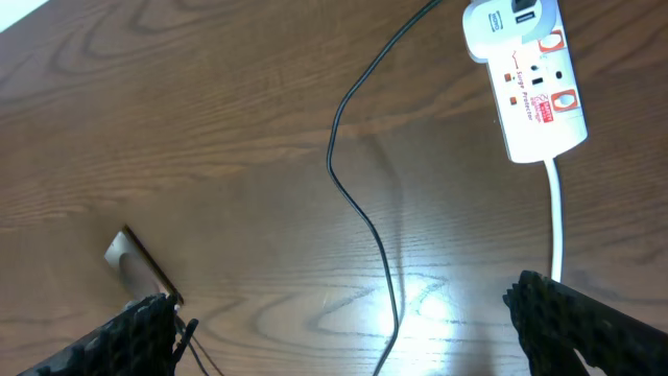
In the wrist view, the vertical jog that puts the tool tip in line with the white adapter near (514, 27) is 75 millimetres up.
The left-right offset of the white adapter with respect to the end effector is 149 millimetres to the right.
